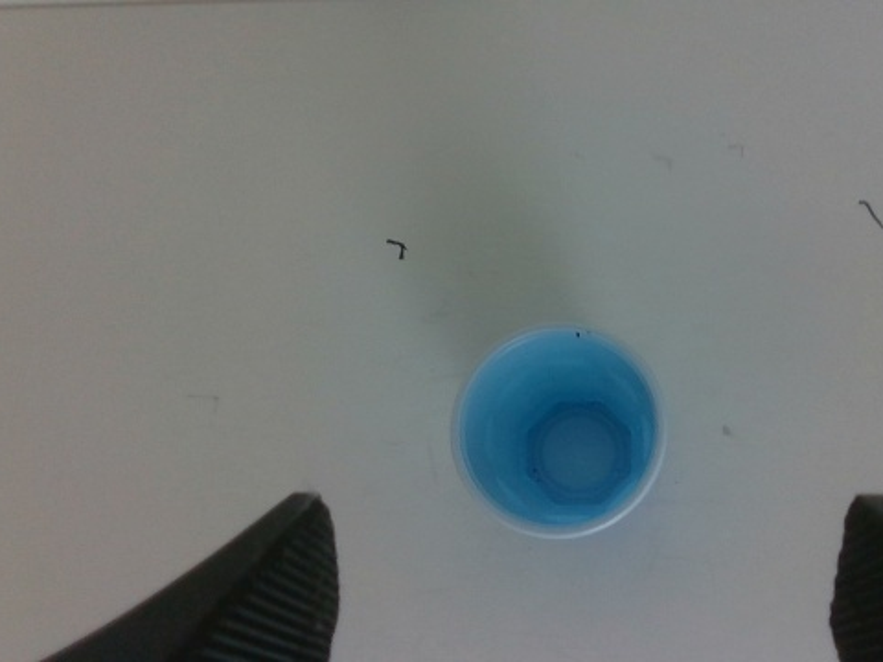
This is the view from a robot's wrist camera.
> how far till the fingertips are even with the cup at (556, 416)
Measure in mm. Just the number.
221
